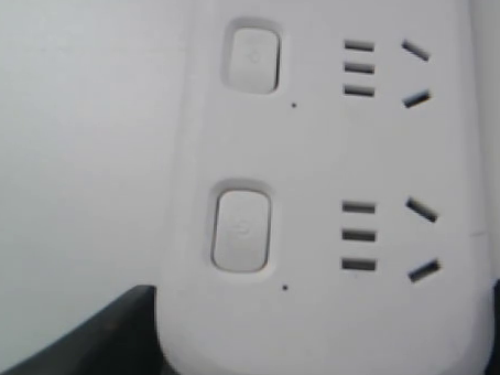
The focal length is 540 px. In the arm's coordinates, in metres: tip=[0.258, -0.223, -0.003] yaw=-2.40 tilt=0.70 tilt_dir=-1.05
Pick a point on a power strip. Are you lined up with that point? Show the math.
Power strip: at (327, 272)
Spot straight below the gripper: (327, 343)
Error right in the image ~ -0.002 m
Error up in the image ~ 0.014 m
Image right, in the arm's axes = (cos(yaw), sin(yaw)) = (cos(-2.40), sin(-2.40)) = (-0.737, -0.675)
Image up, in the arm's axes = (-sin(yaw), cos(yaw)) = (0.675, -0.737)
Move = error right * image right + error up * image up = -0.002 * (-0.737, -0.675) + 0.014 * (0.675, -0.737) = (0.011, -0.009) m
New position = tip + move = (0.258, -0.223) + (0.011, -0.009) = (0.269, -0.232) m
Length of the move = sqrt(0.011**2 + (-0.009)**2) = 0.014 m
Lined up (within 0.02 m)? 0.014 < 0.02, so yes
